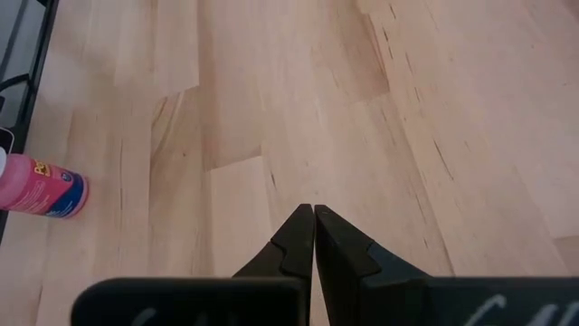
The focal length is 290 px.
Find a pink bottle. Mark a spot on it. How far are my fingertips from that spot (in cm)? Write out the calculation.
Where the fingertips would meet: pixel (316, 216), depth: about 10.9 cm
Pink bottle: pixel (42, 189), depth: about 20.5 cm
Ahead = object depth - fingertip depth = 20.5 - 10.9 = 9.6 cm
Right of the fingertips: about -18.3 cm
Down from the fingertips: about -0.2 cm
Total distance = sqrt(ahead^2 + right^2 + down^2) = sqrt(9.6^2 + (-18.3)^2 + (-0.2)^2) = 20.7 cm
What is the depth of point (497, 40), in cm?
18.2
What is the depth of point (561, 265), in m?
0.134
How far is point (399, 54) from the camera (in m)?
0.199
